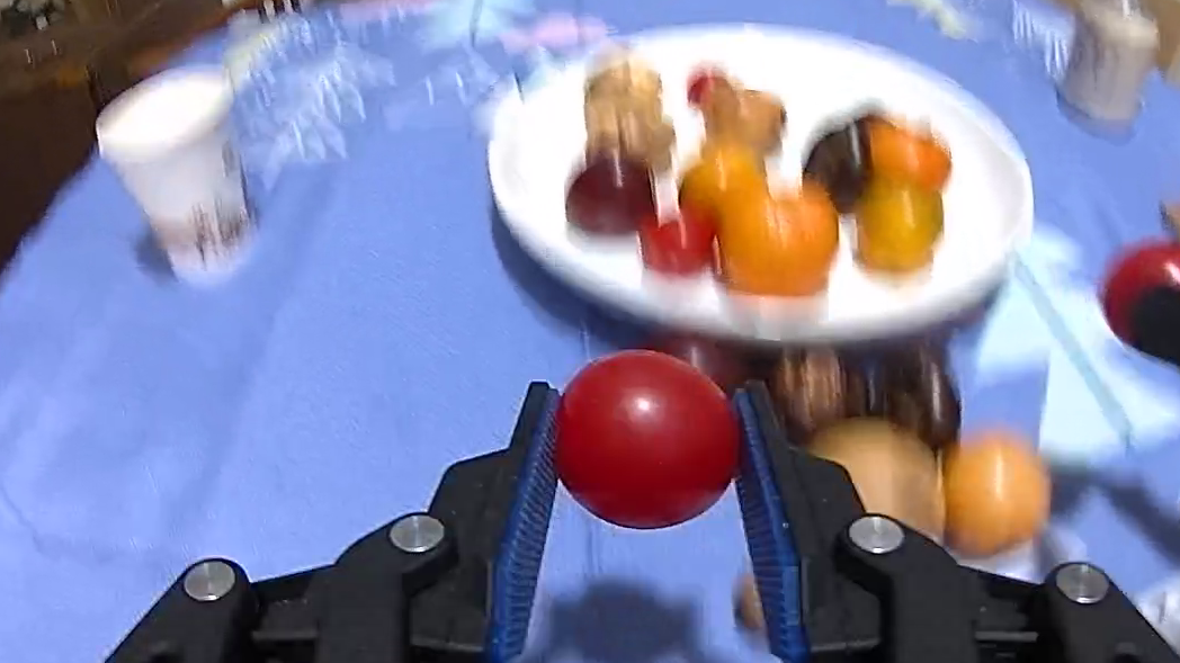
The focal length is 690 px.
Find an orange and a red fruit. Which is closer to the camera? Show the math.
Orange: at (993, 493), depth: about 17.3 cm
Red fruit: at (646, 439), depth: about 10.3 cm
Comparison: 10.3 < 17.3
Closer to the camera: red fruit
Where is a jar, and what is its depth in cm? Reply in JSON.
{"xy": [1111, 53], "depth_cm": 37.5}
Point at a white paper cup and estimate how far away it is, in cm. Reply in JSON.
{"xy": [176, 167], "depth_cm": 25.9}
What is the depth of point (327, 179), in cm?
36.6
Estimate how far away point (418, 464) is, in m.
0.219
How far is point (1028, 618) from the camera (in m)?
0.063
